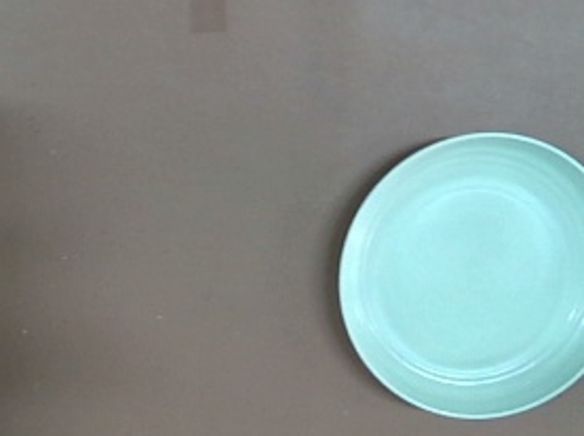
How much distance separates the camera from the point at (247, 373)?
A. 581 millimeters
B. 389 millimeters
A
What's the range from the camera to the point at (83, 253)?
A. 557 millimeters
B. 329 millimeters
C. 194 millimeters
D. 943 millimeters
A
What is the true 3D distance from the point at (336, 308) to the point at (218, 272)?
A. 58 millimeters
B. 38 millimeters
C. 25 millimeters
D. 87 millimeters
D
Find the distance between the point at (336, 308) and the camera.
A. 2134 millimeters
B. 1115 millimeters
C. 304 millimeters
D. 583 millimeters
D
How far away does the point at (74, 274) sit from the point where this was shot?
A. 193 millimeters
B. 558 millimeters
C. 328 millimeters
B
